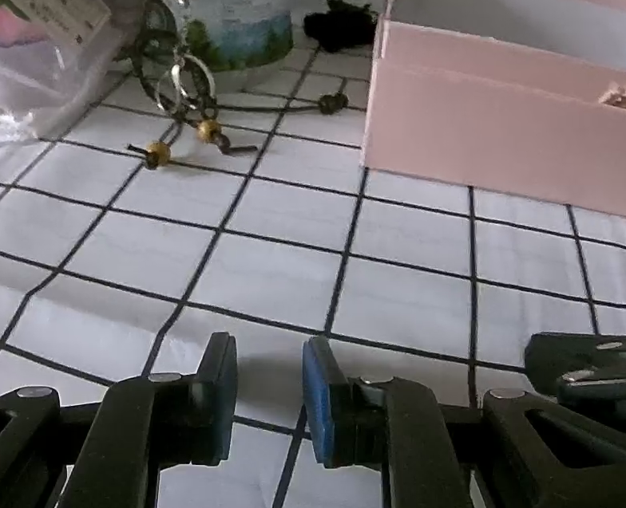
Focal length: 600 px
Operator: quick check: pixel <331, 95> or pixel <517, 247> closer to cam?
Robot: Pixel <517, 247>.
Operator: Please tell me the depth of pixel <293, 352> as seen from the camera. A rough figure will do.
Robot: 18 cm.
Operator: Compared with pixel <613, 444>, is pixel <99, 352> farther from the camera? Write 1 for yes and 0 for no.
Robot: 1
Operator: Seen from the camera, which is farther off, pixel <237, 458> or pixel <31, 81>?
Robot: Pixel <31, 81>.
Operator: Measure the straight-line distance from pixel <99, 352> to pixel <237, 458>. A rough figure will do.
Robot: 5 cm.
